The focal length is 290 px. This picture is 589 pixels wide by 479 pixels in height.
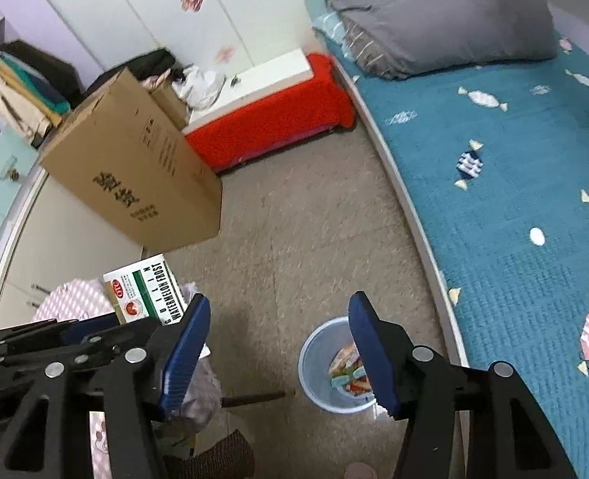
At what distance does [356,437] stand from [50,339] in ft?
3.02

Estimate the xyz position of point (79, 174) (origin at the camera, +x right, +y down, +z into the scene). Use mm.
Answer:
(-871, -255, 928)

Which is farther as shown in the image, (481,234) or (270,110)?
(270,110)

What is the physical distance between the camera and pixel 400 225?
3.539 ft

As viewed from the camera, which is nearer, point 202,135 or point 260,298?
point 260,298

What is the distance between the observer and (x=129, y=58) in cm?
116.4

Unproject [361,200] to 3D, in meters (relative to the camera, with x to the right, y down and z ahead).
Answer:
(0.281, -0.164, 1.202)

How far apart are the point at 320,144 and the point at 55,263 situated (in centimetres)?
136.4

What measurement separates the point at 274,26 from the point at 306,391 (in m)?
1.56

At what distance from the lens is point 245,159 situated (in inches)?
57.96

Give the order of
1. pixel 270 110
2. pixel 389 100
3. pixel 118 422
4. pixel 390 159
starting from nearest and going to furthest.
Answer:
pixel 118 422 → pixel 390 159 → pixel 389 100 → pixel 270 110

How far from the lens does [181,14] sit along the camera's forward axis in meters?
1.04

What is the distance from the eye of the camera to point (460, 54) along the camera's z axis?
28.08 inches

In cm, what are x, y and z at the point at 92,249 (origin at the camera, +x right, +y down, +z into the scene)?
(-91.6, 5.8, 110.1)

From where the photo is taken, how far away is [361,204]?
3.899 ft

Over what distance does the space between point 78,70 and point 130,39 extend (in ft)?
1.13

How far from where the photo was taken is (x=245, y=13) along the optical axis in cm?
111.3

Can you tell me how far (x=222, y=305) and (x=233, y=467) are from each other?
711mm

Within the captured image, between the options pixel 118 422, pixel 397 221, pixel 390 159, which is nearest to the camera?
pixel 118 422

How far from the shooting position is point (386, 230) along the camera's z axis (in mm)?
1090

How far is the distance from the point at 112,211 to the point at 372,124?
1156mm

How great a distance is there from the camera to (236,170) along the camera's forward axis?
1579 mm

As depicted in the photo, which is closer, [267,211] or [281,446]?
[281,446]
